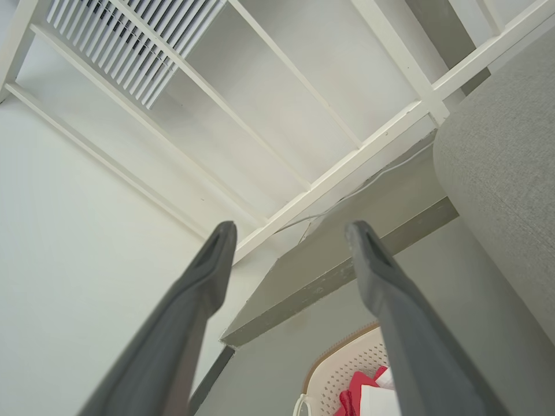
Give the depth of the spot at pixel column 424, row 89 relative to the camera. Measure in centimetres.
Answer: The spot at pixel column 424, row 89 sits about 69.2 cm away.
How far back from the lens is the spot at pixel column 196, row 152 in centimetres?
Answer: Roughly 103.0 cm from the viewpoint.
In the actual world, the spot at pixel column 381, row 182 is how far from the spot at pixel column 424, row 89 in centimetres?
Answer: My estimate is 33.3 cm.
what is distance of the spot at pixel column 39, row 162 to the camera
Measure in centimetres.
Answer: The depth is 83.8 cm.
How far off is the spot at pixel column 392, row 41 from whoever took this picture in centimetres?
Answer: 65.0 cm, roughly.
